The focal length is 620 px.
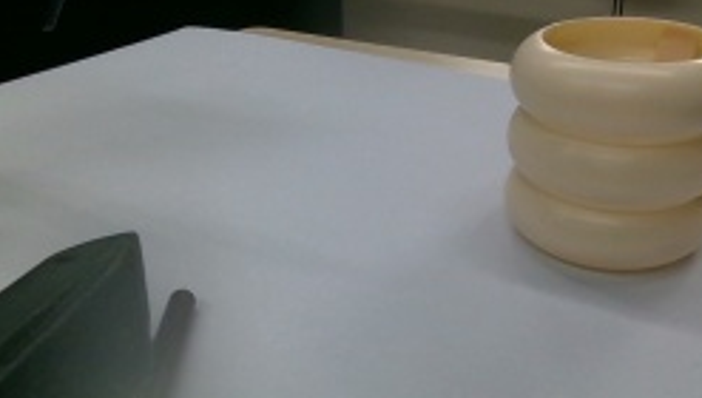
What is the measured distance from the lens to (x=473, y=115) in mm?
465

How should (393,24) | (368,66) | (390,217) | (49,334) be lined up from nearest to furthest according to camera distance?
(49,334), (390,217), (368,66), (393,24)

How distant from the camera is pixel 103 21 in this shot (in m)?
1.065

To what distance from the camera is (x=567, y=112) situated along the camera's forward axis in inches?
10.05

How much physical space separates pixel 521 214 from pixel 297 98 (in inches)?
10.65

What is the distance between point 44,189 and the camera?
0.403 m

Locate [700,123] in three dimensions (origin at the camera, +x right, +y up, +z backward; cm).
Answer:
(14.2, 3.1, -24.1)

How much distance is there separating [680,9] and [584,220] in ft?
4.502

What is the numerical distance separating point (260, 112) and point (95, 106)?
147 mm

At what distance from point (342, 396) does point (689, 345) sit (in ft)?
0.457

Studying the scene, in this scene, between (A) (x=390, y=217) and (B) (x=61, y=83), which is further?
(B) (x=61, y=83)

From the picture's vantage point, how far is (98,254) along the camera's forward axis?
82mm

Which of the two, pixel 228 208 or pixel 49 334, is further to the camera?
pixel 228 208

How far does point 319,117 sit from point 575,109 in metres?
0.257

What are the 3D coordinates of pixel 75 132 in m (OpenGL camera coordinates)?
(-0.208, 0.051, -0.484)

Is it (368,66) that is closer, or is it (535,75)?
(535,75)

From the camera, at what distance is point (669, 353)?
0.767ft

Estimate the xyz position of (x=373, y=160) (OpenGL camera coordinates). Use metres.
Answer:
(0.016, 0.025, -0.407)

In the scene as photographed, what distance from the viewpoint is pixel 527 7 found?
1592 mm

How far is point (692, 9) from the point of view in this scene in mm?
1377

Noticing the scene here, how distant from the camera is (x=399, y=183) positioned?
0.375 m

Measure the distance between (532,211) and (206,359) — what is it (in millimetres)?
163

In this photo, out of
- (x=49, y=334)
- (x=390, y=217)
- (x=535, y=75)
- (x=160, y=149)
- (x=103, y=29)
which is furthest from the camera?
(x=103, y=29)
